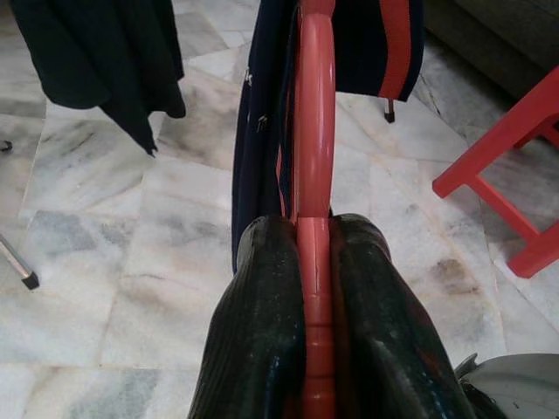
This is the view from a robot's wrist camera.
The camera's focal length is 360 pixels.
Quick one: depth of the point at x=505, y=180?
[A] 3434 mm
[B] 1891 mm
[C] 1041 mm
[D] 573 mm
[C] 1041 mm
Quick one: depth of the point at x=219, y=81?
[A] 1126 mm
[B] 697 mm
[A] 1126 mm
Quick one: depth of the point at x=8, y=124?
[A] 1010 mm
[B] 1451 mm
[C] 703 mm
[A] 1010 mm
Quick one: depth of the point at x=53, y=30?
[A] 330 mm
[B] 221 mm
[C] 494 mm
[C] 494 mm
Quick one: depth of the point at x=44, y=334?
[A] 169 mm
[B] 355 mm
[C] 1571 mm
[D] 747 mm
[D] 747 mm
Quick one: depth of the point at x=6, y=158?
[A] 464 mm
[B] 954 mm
[B] 954 mm
